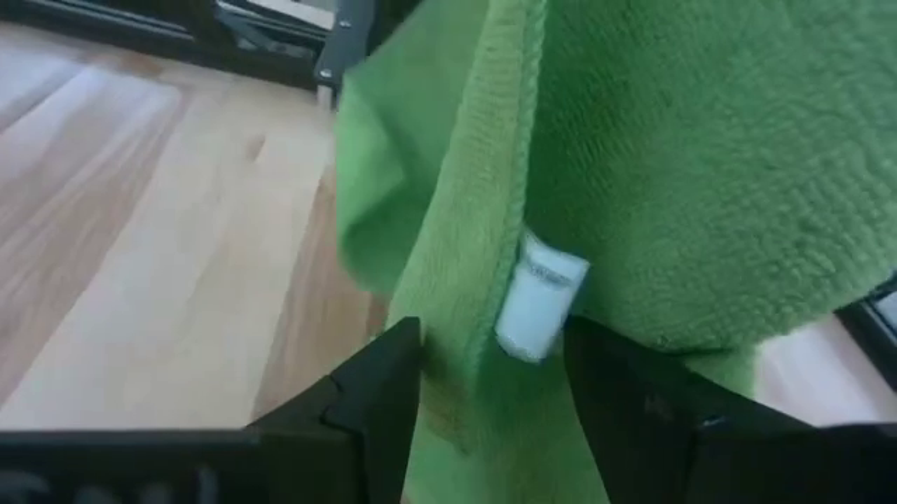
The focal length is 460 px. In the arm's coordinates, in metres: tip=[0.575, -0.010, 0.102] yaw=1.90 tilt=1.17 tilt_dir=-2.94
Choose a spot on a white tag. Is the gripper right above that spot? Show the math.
White tag: pixel (540, 311)
Where the gripper would land: (494, 331)
Gap right in the image: about 0.000 m
Gap up in the image: about -0.012 m (measured in the arm's xy plane; from this camera angle, the point appears above the landing spot)
Image right, in the arm's axes = (cos(yaw), sin(yaw)) = (cos(1.90), sin(1.90)) = (-0.323, 0.946)
Image up, in the arm's axes = (-sin(yaw), cos(yaw)) = (-0.946, -0.323)
Move = gap right * image right + gap up * image up = 0.000 * (-0.323, 0.946) + (-0.012) * (-0.946, -0.323) = (0.011, 0.004) m
New position = tip + move = (0.575, -0.010) + (0.011, 0.004) = (0.586, -0.006) m
Length of the move = sqrt(0.011^2 + 0.004^2) = 0.012 m
Lined up (within 0.02 m)? 0.012 < 0.02, so yes
